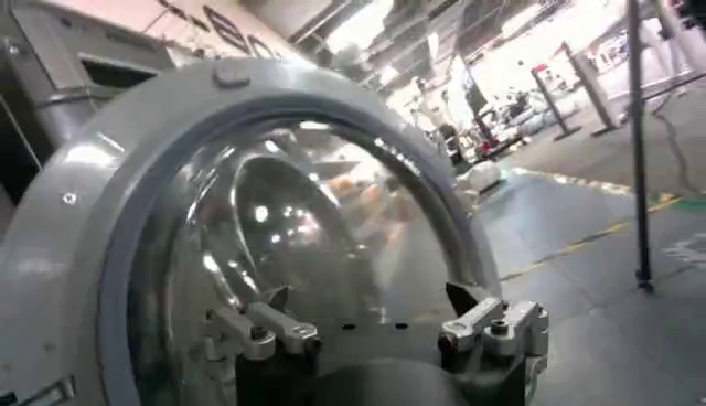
Which one is more in the foreground, pixel x=585, y=211 or pixel x=29, y=161?
Answer:
pixel x=29, y=161
I'd like the distance from the camera to pixel x=621, y=185. I need it in m.
Answer:
1.91 metres
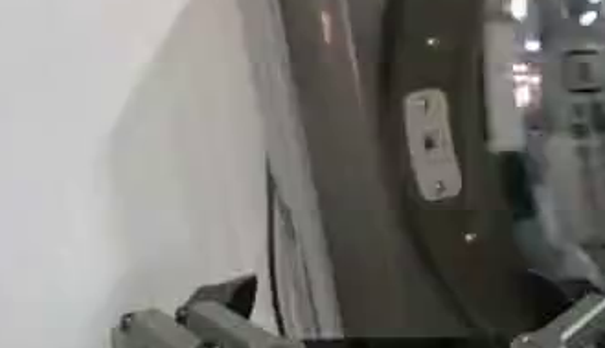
I'd like the distance from the camera to pixel x=103, y=17. I need it in m.
Answer:
1.19 metres
